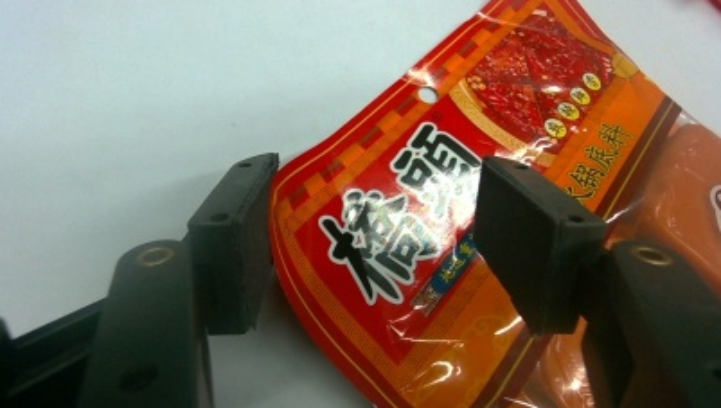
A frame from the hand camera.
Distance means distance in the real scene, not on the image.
Question: Judging from the image, how far is pixel <148, 137> from pixel <601, 399>?
Answer: 0.126 m

Question: Judging from the image, how far is pixel <207, 320> from pixel <416, 329>?
Answer: 0.054 m

Question: Judging from the image, how far is pixel <238, 385> from pixel <380, 223>?
Answer: 0.057 m

Question: how far away is pixel <148, 137> from the camera in this shot
Answer: 0.114 m

